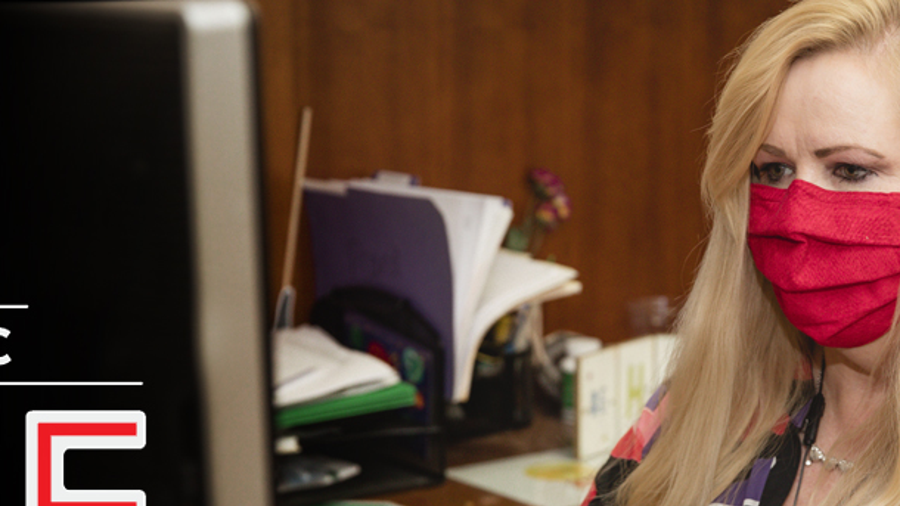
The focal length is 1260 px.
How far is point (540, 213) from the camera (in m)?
2.174
